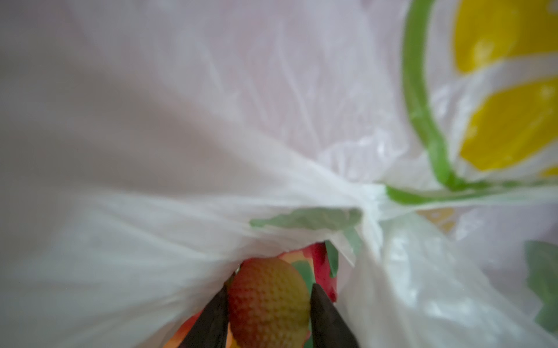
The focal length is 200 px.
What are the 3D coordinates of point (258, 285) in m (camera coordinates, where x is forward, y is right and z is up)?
(0.082, -0.005, -0.041)

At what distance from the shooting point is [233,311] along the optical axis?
8.3cm

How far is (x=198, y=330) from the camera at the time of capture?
0.066m

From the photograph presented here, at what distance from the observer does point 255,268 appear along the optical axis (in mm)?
87

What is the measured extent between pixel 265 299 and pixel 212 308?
21 millimetres

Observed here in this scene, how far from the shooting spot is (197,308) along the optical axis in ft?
0.411

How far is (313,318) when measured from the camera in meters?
0.086

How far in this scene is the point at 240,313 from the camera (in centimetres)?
8.0

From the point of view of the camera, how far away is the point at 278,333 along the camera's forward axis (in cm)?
7.7

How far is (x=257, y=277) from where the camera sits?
84mm

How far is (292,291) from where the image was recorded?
84 mm

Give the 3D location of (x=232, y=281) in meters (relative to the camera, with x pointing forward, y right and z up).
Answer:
(0.091, -0.018, -0.043)

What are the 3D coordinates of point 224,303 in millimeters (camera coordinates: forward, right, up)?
(86, -20, -50)
